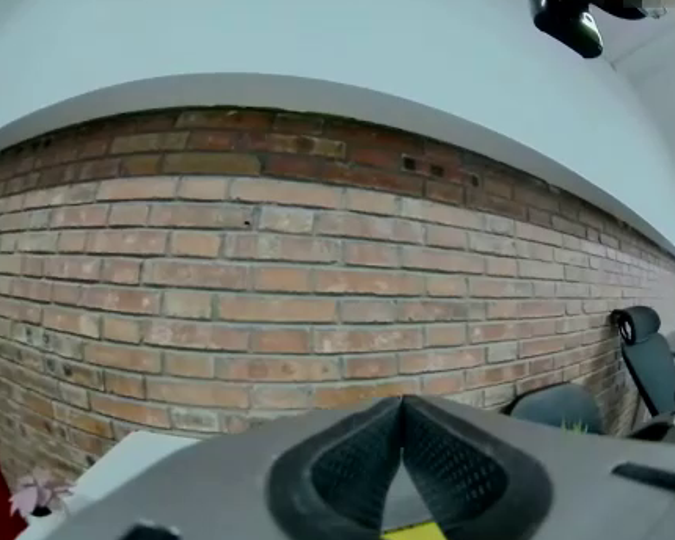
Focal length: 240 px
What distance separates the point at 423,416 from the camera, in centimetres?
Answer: 8.3
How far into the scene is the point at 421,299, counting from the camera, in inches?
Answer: 19.1
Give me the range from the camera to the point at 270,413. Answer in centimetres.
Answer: 43.2
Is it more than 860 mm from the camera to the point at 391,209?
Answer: No
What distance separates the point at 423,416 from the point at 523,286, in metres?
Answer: 0.639
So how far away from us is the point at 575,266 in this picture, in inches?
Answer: 21.6
